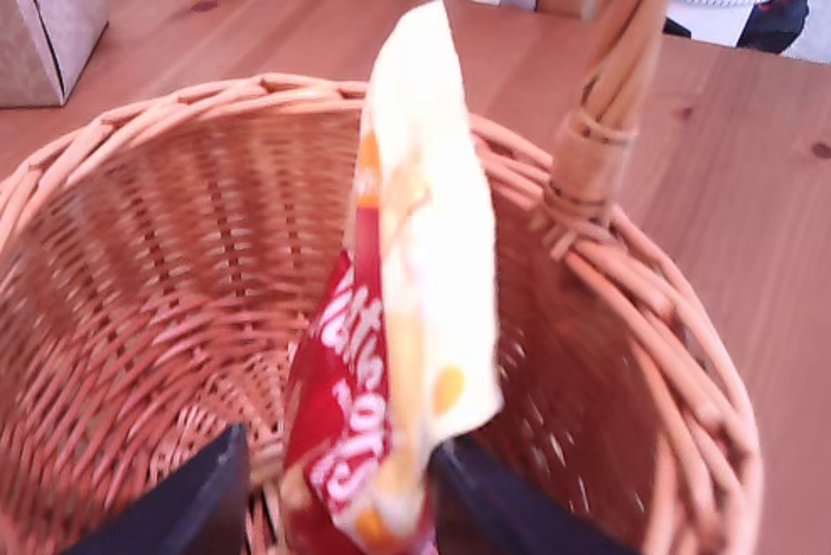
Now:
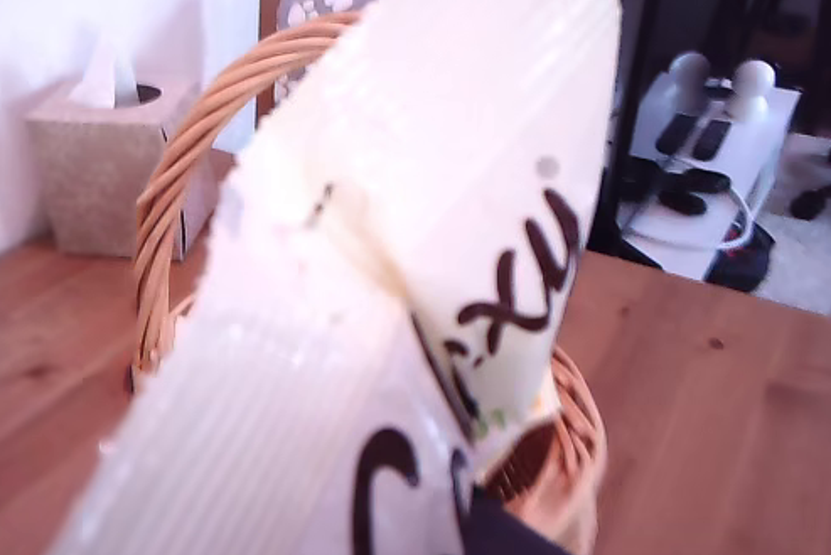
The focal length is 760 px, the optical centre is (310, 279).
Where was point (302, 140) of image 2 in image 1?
moved
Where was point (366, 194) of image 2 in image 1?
moved
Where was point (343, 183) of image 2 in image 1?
moved
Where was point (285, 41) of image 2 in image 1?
out of view
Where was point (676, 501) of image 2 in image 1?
[790, 413]
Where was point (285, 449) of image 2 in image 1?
moved
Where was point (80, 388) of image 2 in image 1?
out of view
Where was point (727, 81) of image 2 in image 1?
out of view
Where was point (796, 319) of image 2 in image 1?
out of view
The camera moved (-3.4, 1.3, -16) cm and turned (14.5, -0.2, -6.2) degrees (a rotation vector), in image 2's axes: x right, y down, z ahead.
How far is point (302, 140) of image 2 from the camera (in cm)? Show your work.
Same point in image 1: it moved, so can't triangulate
Depth ≈ 8.8 cm
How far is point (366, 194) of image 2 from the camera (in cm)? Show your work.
Same point in image 1: it moved, so can't triangulate
Depth ≈ 8.7 cm
